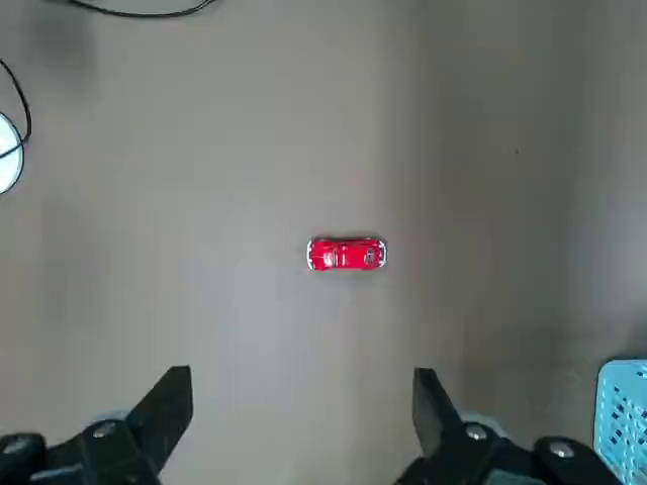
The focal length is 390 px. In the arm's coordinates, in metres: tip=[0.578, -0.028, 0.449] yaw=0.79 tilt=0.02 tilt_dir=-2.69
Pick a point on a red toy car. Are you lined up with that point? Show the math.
Red toy car: at (329, 253)
Going straight down, the gripper lands at: (329, 247)
Gap right in the picture ≈ -0.001 m
Gap up in the picture ≈ -0.008 m
Picture right, in the arm's axes = (cos(yaw), sin(yaw)) = (cos(0.79), sin(0.79)) = (0.704, 0.710)
Picture up, in the arm's axes = (-sin(yaw), cos(yaw)) = (-0.710, 0.704)
Move = gap right × picture right + gap up × picture up = -0.001 × (0.704, 0.710) + (-0.008) × (-0.710, 0.704) = (0.005, -0.006) m
Target = tip + move = (0.578, -0.028) + (0.005, -0.006) = (0.583, -0.034) m
Length of the move = √(0.005² + (-0.006)²) = 0.008 m
Lined up (within 0.02 m)? 0.008 < 0.02, so yes
